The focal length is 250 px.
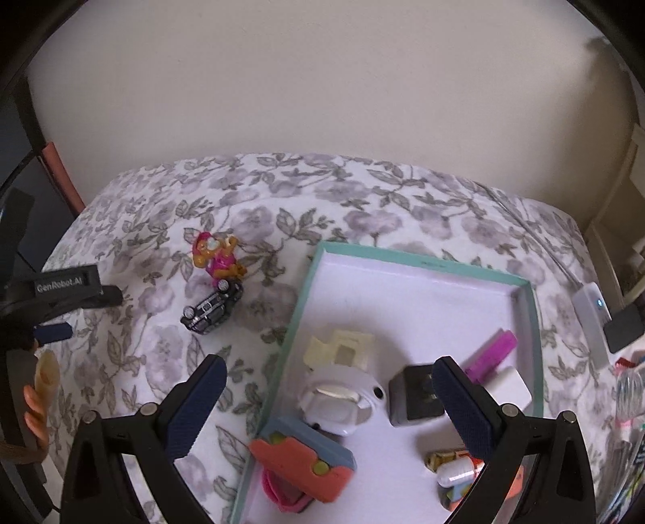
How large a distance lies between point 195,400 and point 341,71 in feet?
1.453

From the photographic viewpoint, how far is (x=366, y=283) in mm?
247

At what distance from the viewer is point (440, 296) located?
232 mm

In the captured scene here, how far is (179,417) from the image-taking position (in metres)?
0.062

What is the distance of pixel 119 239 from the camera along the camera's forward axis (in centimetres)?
34.6

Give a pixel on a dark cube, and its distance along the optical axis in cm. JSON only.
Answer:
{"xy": [415, 397], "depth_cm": 13.7}

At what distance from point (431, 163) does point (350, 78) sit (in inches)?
7.90

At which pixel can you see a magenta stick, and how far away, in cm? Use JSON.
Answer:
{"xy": [494, 351], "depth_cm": 18.6}

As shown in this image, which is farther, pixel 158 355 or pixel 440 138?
pixel 440 138

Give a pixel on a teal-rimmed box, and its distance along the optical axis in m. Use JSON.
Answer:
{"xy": [427, 264], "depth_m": 0.232}

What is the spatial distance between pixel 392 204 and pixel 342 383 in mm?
245

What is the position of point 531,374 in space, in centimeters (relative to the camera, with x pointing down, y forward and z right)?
(8.6, 16.3, 19.3)

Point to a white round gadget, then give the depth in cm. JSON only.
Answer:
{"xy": [339, 399], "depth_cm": 15.9}

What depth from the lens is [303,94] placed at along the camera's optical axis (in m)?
0.335

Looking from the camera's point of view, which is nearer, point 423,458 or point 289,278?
point 423,458

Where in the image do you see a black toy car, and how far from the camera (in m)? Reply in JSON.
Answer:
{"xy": [212, 308], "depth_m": 0.215}

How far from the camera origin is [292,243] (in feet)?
0.953

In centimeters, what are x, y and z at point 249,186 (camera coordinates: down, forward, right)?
(-15.9, 37.0, -12.8)

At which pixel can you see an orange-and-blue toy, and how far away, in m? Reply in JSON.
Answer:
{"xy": [306, 464], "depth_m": 0.129}

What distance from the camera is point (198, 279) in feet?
0.893

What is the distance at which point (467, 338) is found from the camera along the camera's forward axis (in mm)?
205

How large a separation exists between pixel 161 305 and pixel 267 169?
0.287m

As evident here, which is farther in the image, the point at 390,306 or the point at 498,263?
the point at 498,263
